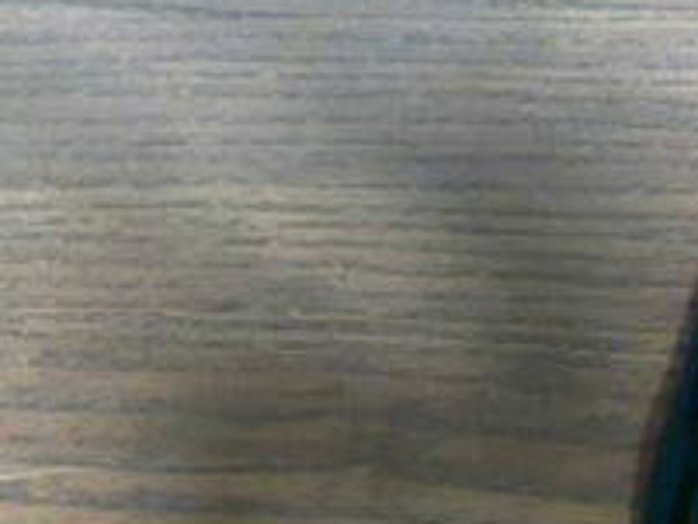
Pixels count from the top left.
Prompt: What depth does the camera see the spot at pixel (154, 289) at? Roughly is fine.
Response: 26 centimeters.

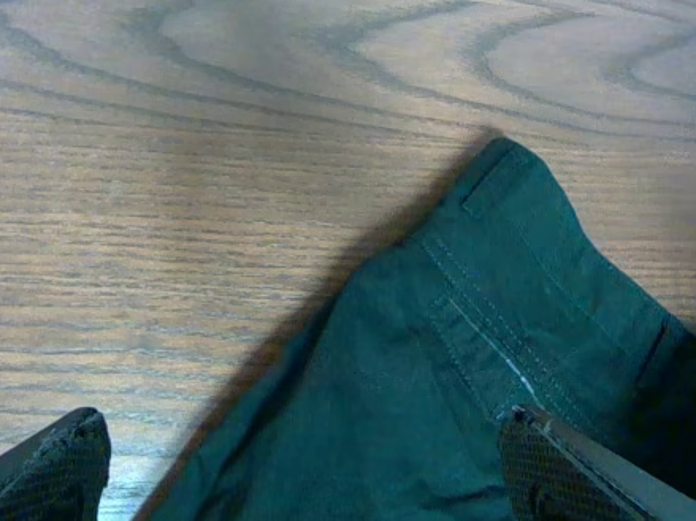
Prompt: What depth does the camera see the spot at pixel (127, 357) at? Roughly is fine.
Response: 25 centimeters.

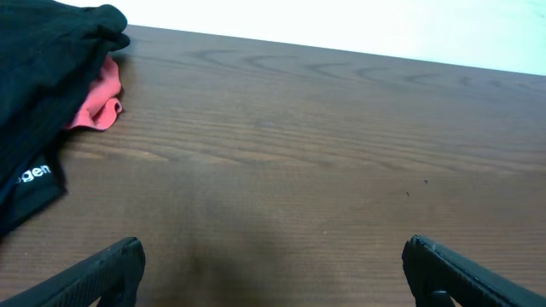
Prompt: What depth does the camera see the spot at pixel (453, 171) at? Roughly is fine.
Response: 35 centimeters.

